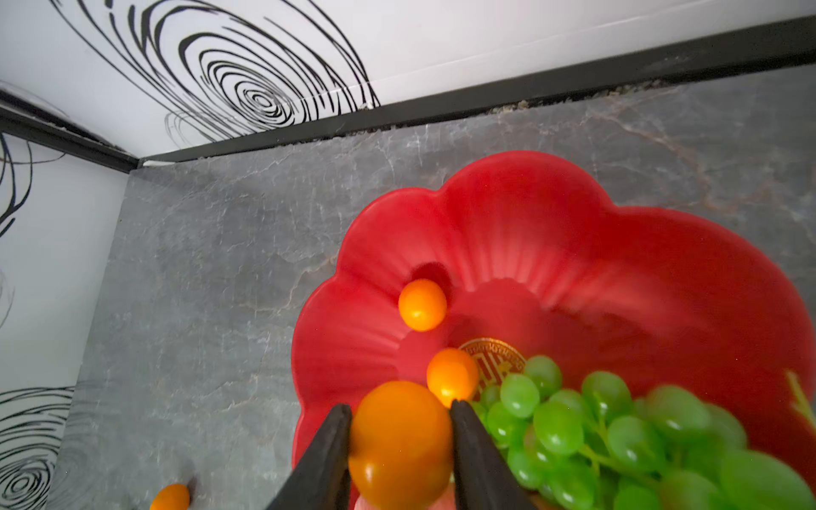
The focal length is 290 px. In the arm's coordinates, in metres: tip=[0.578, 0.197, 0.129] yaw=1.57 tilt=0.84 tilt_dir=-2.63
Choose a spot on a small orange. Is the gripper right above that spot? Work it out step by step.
Small orange: pixel (451, 367)
Where the gripper would land: (395, 417)
Offset right in the image ≈ -0.007 m (as if seen from straight overhead; perspective puts the point's pixel right of the landing spot)
Offset up in the image ≈ 0.006 m
Image right, in the arm's axes = (cos(yaw), sin(yaw)) = (cos(1.57), sin(1.57)) = (0.001, 1.000)
Image up, in the arm's axes = (-sin(yaw), cos(yaw)) = (-1.000, 0.001)
Move = offset right · image right + offset up · image up = -0.007 · (0.001, 1.000) + 0.006 · (-1.000, 0.001) = (-0.006, -0.007) m
Target = tip + move = (0.578, 0.197) + (-0.006, -0.007) = (0.572, 0.190) m
Length of the move = √((-0.006)² + (-0.007)²) = 0.009 m
Lined up (within 0.02 m)? 0.009 < 0.02, so yes
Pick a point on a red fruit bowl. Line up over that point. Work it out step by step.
Red fruit bowl: pixel (636, 293)
Where the gripper would land: (395, 417)
Offset right in the image ≈ 0.086 m
Offset up in the image ≈ 0.042 m
Image right, in the arm's axes = (cos(yaw), sin(yaw)) = (cos(1.57), sin(1.57)) = (0.001, 1.000)
Image up, in the arm's axes = (-sin(yaw), cos(yaw)) = (-1.000, 0.001)
Move = offset right · image right + offset up · image up = 0.086 · (0.001, 1.000) + 0.042 · (-1.000, 0.001) = (-0.042, 0.086) m
Target = tip + move = (0.578, 0.197) + (-0.042, 0.086) = (0.536, 0.283) m
Length of the move = √((-0.042)² + 0.086²) = 0.096 m
Lined up to begin with (within 0.02 m)? 0.096 ≥ 0.02, so no
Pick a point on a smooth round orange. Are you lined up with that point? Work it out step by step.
Smooth round orange: pixel (423, 303)
Where the gripper would land: (395, 417)
Offset right in the image ≈ -0.024 m (as if seen from straight overhead; perspective puts the point's pixel right of the landing spot)
Offset up in the image ≈ 0.041 m
Image right, in the arm's axes = (cos(yaw), sin(yaw)) = (cos(1.57), sin(1.57)) = (0.001, 1.000)
Image up, in the arm's axes = (-sin(yaw), cos(yaw)) = (-1.000, 0.001)
Move = offset right · image right + offset up · image up = -0.024 · (0.001, 1.000) + 0.041 · (-1.000, 0.001) = (-0.041, -0.024) m
Target = tip + move = (0.578, 0.197) + (-0.041, -0.024) = (0.537, 0.173) m
Length of the move = √((-0.041)² + (-0.024)²) = 0.048 m
Lined up (within 0.02 m)? 0.048 ≥ 0.02, so no
